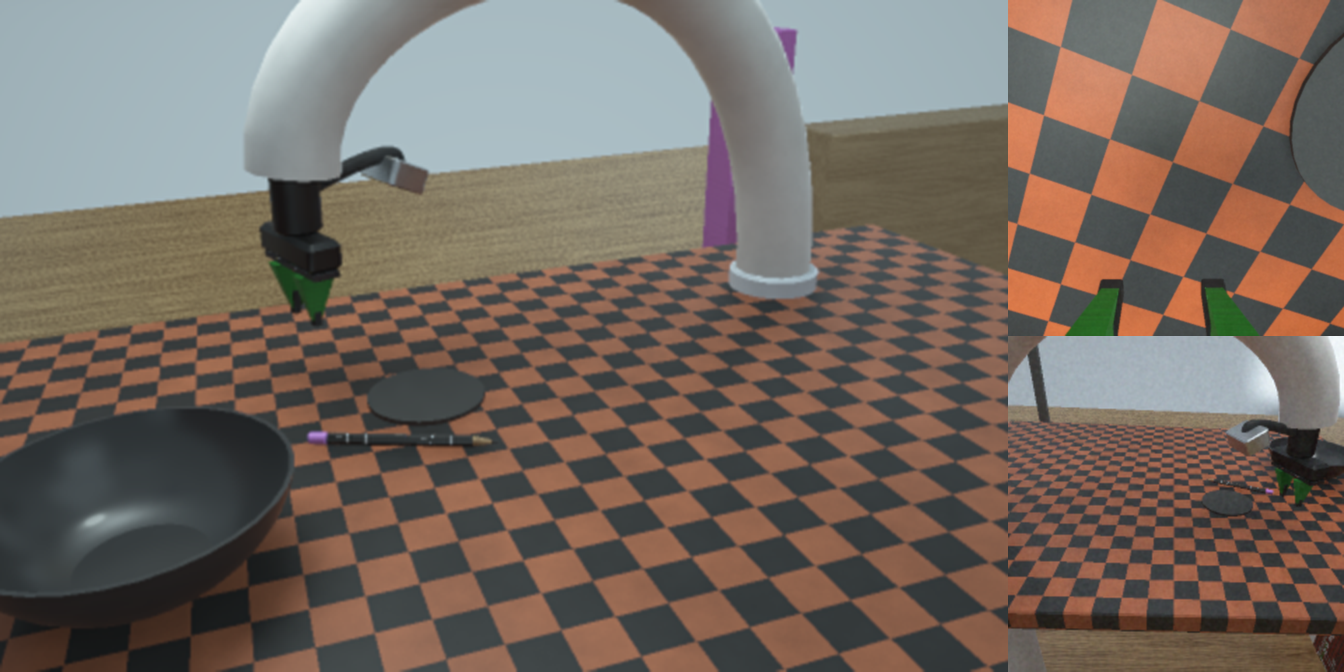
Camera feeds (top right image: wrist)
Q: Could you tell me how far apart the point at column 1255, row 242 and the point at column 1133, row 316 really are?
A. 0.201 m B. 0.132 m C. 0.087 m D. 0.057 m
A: C.
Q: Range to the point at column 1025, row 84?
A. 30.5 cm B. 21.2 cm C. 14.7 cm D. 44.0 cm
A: C.
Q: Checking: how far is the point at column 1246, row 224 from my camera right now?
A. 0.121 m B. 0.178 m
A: B.
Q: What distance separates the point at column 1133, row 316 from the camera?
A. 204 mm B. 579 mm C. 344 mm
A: A.
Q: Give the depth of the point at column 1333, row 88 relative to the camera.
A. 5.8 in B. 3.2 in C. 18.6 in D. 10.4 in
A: A.
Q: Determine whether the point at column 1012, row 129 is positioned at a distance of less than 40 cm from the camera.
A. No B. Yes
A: B.
